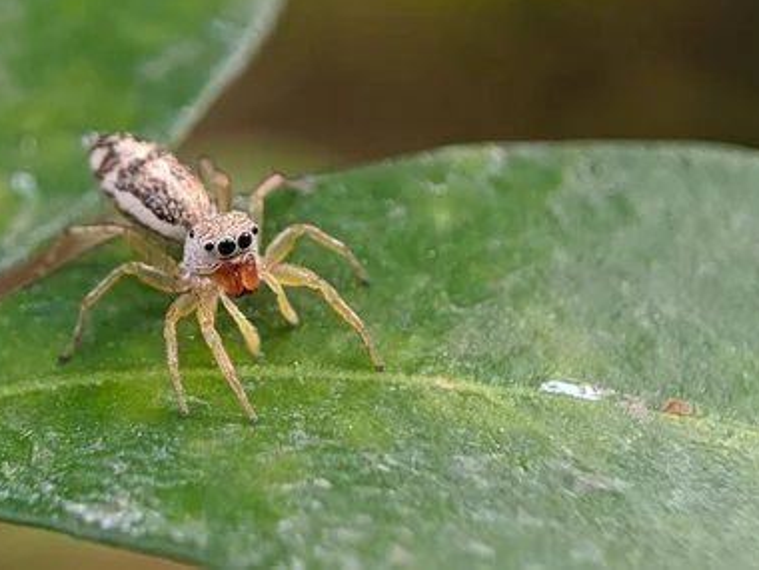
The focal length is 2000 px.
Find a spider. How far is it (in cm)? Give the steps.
Pixel: (202, 243)
Edges: (86, 147), (382, 367)
Size in pixels = sqrt((382 - 86)**2 + (367 - 147)**2) = 369 px
Actual size ~ 1.2 cm
Distance from the camera = focal length * actual size / size in pixels = 2000 * 1.2 / 369 = 6.5 cm
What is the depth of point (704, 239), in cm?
5.8
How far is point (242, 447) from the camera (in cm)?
5.2
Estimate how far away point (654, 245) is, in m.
0.058
